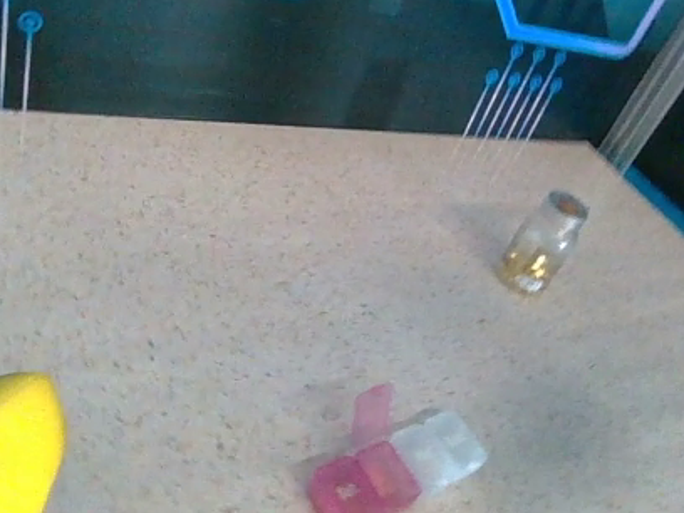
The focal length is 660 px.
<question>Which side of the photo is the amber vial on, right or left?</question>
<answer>right</answer>
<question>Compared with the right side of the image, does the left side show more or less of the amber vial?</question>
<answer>less</answer>
